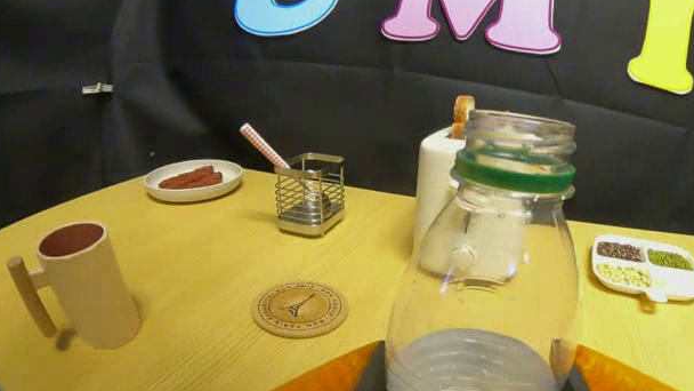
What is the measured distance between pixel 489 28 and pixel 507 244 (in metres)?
0.658

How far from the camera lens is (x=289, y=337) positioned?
0.297 meters

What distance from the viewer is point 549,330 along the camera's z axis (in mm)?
86

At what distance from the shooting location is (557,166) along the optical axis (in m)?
0.080

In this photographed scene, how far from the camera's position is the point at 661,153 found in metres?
0.523

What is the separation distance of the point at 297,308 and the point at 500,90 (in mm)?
546

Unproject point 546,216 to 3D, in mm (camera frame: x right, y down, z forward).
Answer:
(50, 6, 85)

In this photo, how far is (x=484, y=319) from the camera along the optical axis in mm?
89

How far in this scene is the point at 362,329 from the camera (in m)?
0.307

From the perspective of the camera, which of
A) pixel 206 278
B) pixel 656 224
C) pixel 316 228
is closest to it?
pixel 206 278

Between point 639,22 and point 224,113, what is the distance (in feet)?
3.114

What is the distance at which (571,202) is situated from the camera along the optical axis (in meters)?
0.623

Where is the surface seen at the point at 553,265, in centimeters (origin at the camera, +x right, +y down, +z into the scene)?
(5.3, 2.2, 8.6)

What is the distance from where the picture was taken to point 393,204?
61.4 centimetres

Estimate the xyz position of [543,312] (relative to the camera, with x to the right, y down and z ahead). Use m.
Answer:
(0.050, 0.037, 0.085)

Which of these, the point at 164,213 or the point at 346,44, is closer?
the point at 164,213

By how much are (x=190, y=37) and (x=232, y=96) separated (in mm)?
278

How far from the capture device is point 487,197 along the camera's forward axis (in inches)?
3.46

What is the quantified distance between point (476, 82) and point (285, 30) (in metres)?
0.445

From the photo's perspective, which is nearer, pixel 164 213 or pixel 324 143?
pixel 164 213

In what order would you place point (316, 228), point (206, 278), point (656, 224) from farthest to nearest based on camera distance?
point (656, 224) > point (316, 228) > point (206, 278)

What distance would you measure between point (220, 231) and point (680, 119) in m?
0.833
